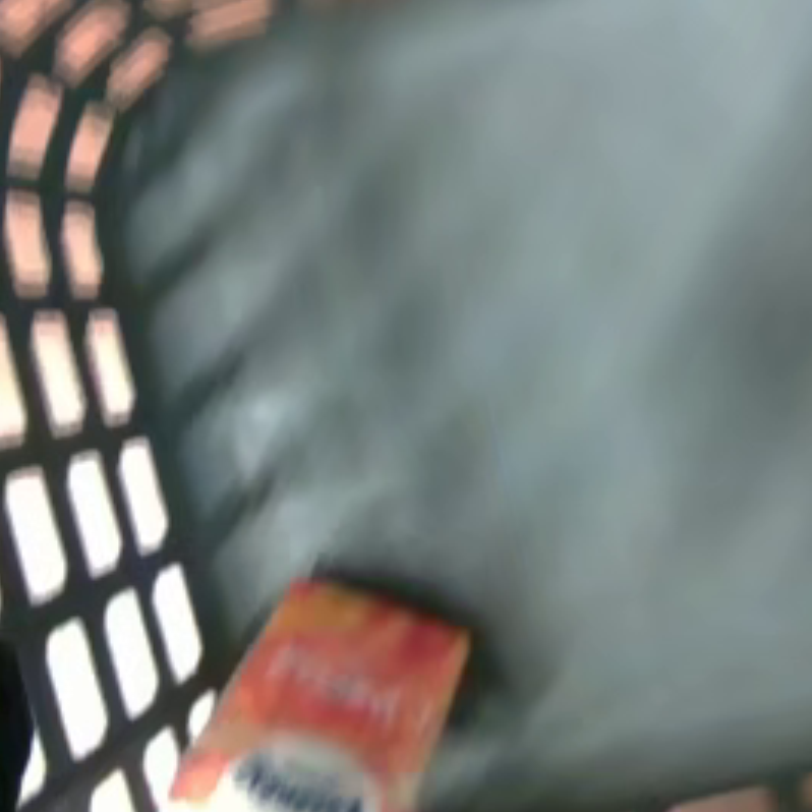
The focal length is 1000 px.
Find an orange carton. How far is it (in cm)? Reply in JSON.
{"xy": [291, 804], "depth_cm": 21.7}
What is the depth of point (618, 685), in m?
0.278
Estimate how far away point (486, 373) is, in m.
0.281
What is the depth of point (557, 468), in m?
0.280
